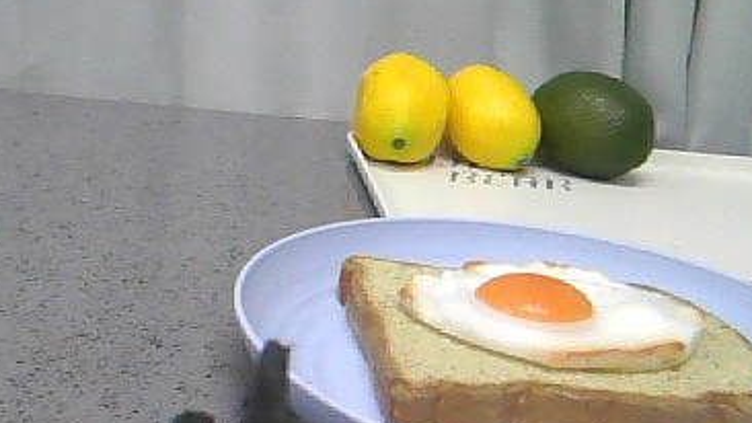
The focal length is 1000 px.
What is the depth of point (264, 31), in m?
0.762
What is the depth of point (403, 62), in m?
0.652
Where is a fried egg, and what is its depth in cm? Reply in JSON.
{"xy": [555, 315], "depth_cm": 34.3}
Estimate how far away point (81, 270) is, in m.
0.440
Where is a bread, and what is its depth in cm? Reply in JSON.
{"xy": [444, 387], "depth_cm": 31.3}
